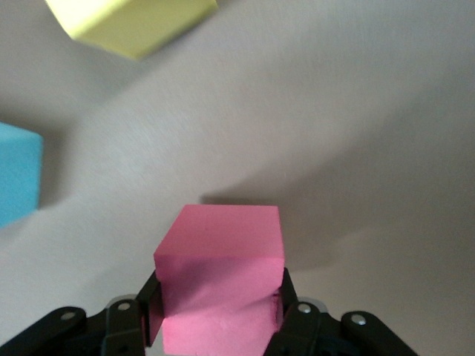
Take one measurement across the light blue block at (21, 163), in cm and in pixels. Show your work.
Physical size ≈ 6.1 cm
Endpoints: (21, 129), (21, 216)
Apparent size = 216 - 129 = 87 px
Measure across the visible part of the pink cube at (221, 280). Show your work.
Physical size ≈ 5.6 cm
Endpoints: (160, 280), (281, 280)
Apparent size = 281 - 160 = 121 px
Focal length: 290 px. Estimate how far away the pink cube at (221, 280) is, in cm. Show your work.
Distance = focal length · physical size / apparent size = 290 · 5.6 / 121 = 13.4 cm
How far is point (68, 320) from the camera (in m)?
0.103
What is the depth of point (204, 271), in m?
0.131
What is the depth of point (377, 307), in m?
0.211
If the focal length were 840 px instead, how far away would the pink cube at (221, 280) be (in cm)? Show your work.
Distance = focal length · physical size / apparent size = 840 · 5.6 / 121 = 38.9 cm
